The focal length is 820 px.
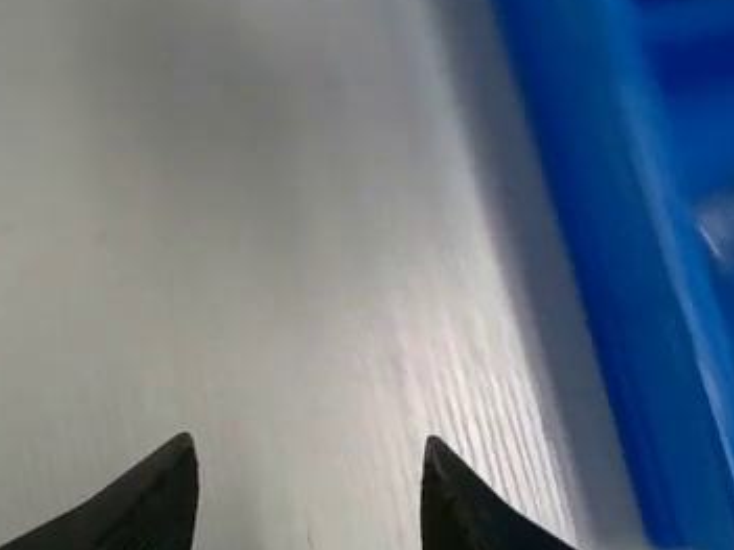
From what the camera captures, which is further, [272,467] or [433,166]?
[433,166]

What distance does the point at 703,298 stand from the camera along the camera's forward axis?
0.23 meters

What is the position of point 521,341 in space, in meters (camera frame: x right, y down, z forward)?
(0.057, 0.025, 0.305)

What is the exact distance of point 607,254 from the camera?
277 millimetres

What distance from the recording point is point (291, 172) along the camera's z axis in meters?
0.31

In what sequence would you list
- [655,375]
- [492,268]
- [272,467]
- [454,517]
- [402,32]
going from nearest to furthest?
[454,517], [655,375], [272,467], [492,268], [402,32]

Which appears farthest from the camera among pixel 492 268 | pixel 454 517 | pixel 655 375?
pixel 492 268

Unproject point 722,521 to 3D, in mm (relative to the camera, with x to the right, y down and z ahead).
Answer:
(99, 68, 223)

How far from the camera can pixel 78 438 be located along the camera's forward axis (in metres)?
0.28

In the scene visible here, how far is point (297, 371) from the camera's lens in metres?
0.30

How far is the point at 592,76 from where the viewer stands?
10.11 inches

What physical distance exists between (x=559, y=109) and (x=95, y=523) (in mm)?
238

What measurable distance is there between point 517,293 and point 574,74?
8.0 cm

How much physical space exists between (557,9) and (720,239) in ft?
0.33

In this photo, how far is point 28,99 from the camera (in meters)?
0.31

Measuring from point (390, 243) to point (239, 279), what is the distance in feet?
0.19

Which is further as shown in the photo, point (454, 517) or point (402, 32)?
point (402, 32)

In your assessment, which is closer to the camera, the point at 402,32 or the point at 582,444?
the point at 582,444

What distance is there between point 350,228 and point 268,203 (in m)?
0.03

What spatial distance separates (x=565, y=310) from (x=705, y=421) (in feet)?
0.30

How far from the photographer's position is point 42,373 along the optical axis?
28.9 centimetres

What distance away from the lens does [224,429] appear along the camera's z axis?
288 mm

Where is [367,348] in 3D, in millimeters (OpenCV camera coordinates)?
(0, 27, 299)
